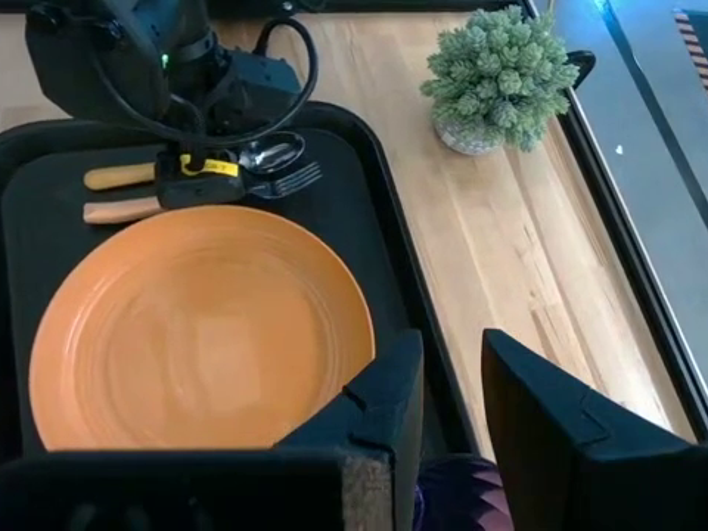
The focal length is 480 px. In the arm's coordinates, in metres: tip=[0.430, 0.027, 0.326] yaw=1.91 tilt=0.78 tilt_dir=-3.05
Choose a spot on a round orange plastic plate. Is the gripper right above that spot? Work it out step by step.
Round orange plastic plate: pixel (204, 338)
Where the gripper would land: (329, 431)
Offset right in the image ≈ -0.111 m
Offset up in the image ≈ 0.071 m
Image right, in the arm's axes = (cos(yaw), sin(yaw)) = (cos(1.91), sin(1.91)) = (-0.333, 0.943)
Image up, in the arm's axes = (-sin(yaw), cos(yaw)) = (-0.943, -0.333)
Move = offset right × image right + offset up × image up = -0.111 × (-0.333, 0.943) + 0.071 × (-0.943, -0.333) = (-0.030, -0.128) m
Goal = tip + move = (0.430, 0.027) + (-0.030, -0.128) = (0.400, -0.101) m
Distance to move = √((-0.030)² + (-0.128)²) = 0.131 m
Lined up (within 0.02 m)? 0.131 ≥ 0.02, so no
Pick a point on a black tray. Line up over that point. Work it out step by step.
Black tray: pixel (24, 235)
Where the gripper would land: (329, 431)
Offset right in the image ≈ -0.264 m
Offset up in the image ≈ 0.147 m
Image right, in the arm's axes = (cos(yaw), sin(yaw)) = (cos(1.91), sin(1.91)) = (-0.333, 0.943)
Image up, in the arm's axes = (-sin(yaw), cos(yaw)) = (-0.943, -0.333)
Move = offset right × image right + offset up × image up = -0.264 × (-0.333, 0.943) + 0.147 × (-0.943, -0.333) = (-0.051, -0.298) m
Goal = tip + move = (0.430, 0.027) + (-0.051, -0.298) = (0.379, -0.271) m
Distance to move = √((-0.051)² + (-0.298)²) = 0.302 m
Lined up before moving (within 0.02 m)? 0.302 ≥ 0.02, so no
